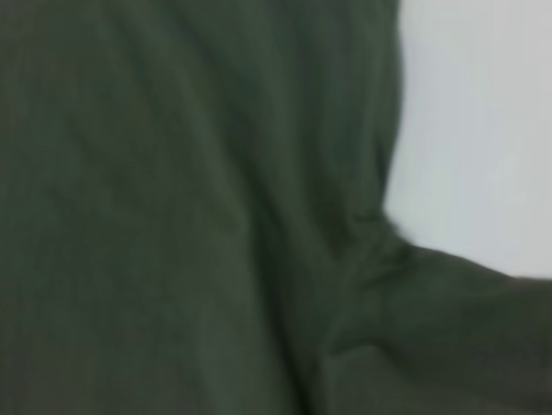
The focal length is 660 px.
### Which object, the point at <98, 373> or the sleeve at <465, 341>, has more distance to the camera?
point at <98, 373>

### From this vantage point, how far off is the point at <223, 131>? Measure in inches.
14.5

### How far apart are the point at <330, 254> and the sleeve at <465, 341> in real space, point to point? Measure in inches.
2.8

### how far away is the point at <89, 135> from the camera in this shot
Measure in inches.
16.0

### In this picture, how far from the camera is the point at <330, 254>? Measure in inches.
12.3

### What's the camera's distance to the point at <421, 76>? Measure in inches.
13.2

